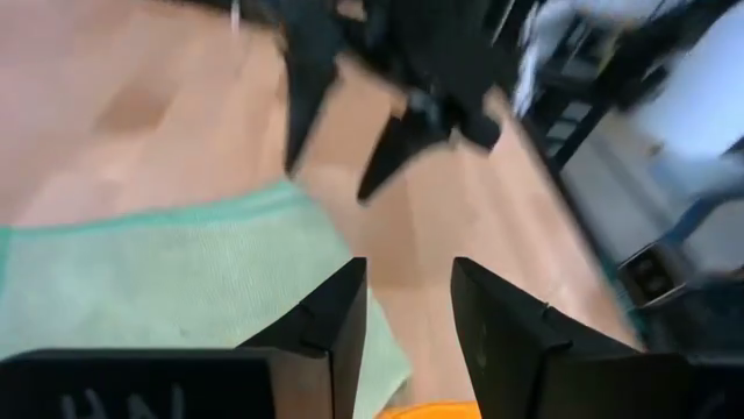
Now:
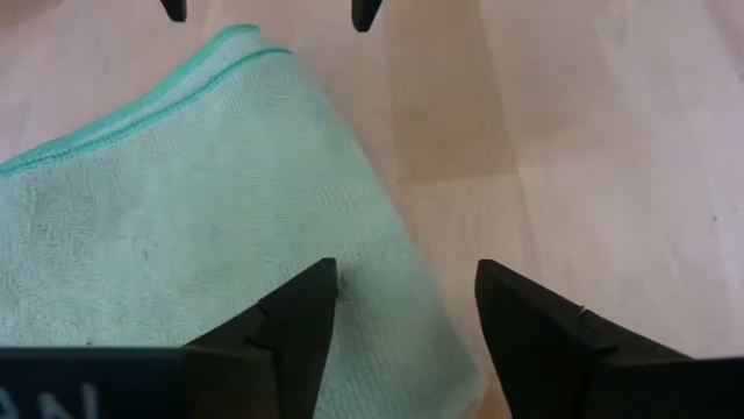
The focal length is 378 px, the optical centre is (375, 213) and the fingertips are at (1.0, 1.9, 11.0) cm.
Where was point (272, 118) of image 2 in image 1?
[309, 234]
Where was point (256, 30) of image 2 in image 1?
[301, 188]
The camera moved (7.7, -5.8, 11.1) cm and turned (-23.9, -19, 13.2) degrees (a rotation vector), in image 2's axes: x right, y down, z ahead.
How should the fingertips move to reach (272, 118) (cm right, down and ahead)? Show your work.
Same point in image 1: (309, 234)
Lens distortion: small
With the camera's turn undone = (309, 234) rotated by (23.9, 19, -13.2) degrees = (424, 71)
Disparity in x = 424 - 272 = 152 px
Pixels from centre = 424 - 375 = 49 px
Depth = (focal length * move right - pixels from centre * move ahead) / disparity = (378 * 7.7 - 49 * 11.1) / 152 = (2910.6 - 543.9) / 152 = 2366.7 / 152 = 15.6 cm
Right of the camera = (x - centre x) * depth / focal length = (272 - 375) * 15.6 / 378 = -4.3 cm
Down from the camera = (y - centre y) * depth / focal length = (118 - 213) * 15.6 / 378 = -3.9 cm
From the fingertips = (right, down, depth) - fingertips = (-4.3, -3.9, 15.6) - (1.0, 1.9, 11.0) = (-5.3, -5.8, 4.6) cm
Is that point where the fingertips would close? no
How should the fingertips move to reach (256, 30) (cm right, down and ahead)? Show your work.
Same point in image 1: (301, 188)
Lens distortion: small
With the camera's turn undone = (301, 188) rotated by (23.9, 19, -13.2) degrees = (403, 21)
Disparity in x = 403 - 256 = 147 px
Pixels from centre = 403 - 375 = 28 px
Depth = (focal length * move right - pixels from centre * move ahead) / disparity = (378 * 7.7 - 28 * 11.1) / 147 = (2910.6 - 310.8) / 147 = 2599.8 / 147 = 17.7 cm
Right of the camera = (x - centre x) * depth / focal length = (256 - 375) * 17.7 / 378 = -5.6 cm
Down from the camera = (y - centre y) * depth / focal length = (30 - 213) * 17.7 / 378 = -8.6 cm
From the fingertips = (right, down, depth) - fingertips = (-5.6, -8.6, 17.7) - (1.0, 1.9, 11.0) = (-6.6, -10.5, 6.7) cm
Is that point where the fingertips would close? no
